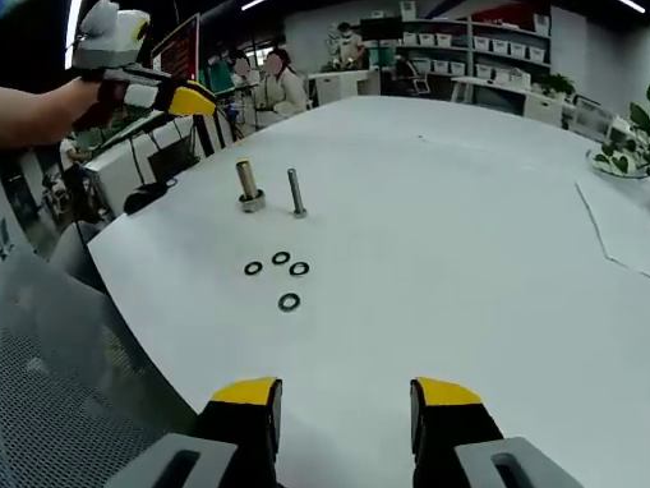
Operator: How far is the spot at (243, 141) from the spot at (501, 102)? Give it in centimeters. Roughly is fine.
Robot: 404 cm
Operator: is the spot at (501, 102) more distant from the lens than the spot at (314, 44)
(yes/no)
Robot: No
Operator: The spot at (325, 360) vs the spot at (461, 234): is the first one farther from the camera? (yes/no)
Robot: No
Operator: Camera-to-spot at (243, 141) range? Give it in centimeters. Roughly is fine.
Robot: 70 cm
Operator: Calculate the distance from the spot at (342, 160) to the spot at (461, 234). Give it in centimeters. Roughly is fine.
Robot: 26 cm
